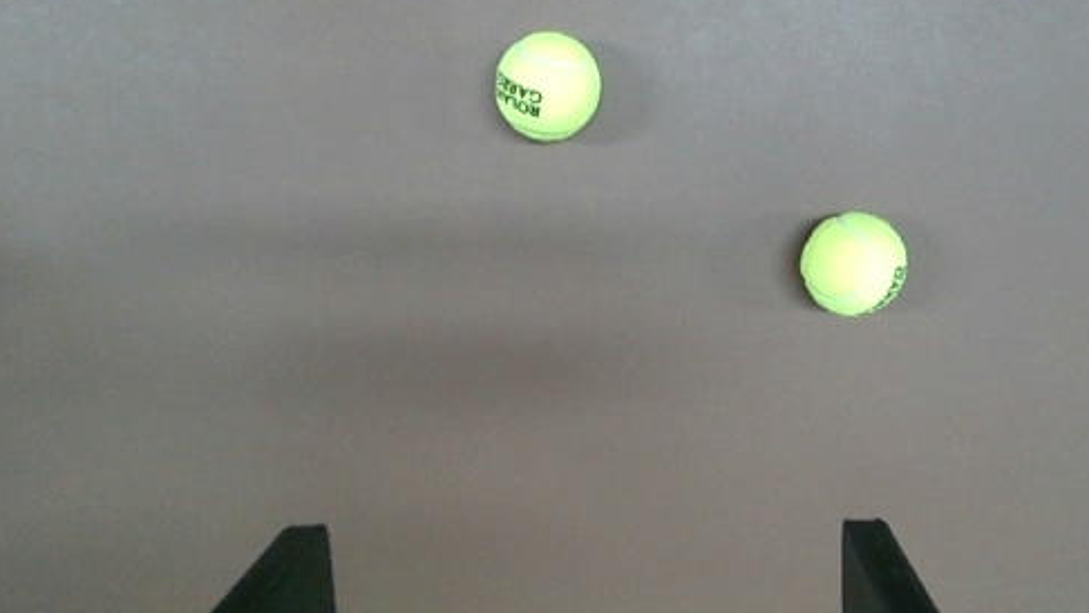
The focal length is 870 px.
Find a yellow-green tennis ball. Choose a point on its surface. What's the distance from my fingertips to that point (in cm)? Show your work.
Where the fingertips would meet: pixel (587, 537), depth ≈ 16.4 cm
Yellow-green tennis ball: pixel (855, 253), depth ≈ 54.5 cm
Forward = object depth - fingertip depth = 54.5 - 16.4 = 38.1 cm
Right of the fingertips ≈ 14.3 cm
Down from the fingertips ≈ -4.0 cm
Distance = √(forward² + right² + down²) = √(38.1² + 14.3² + (-4.0)²) = 40.9 cm
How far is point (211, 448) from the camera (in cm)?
62.9
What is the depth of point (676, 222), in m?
0.603
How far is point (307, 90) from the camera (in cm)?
59.5
